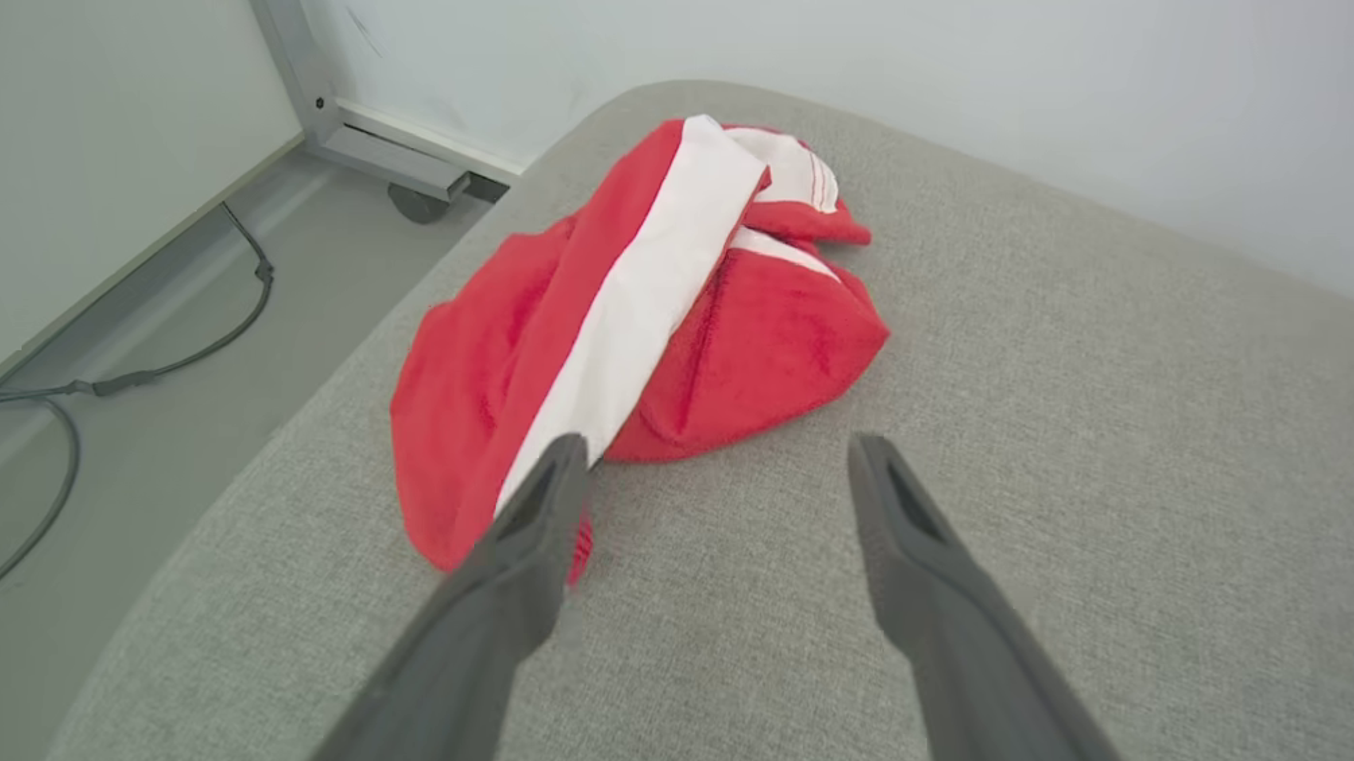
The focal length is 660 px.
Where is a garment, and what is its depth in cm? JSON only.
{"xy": [654, 327], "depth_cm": 22.4}
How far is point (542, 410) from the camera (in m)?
0.199
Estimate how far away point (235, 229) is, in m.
0.744
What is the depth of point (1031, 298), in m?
0.297
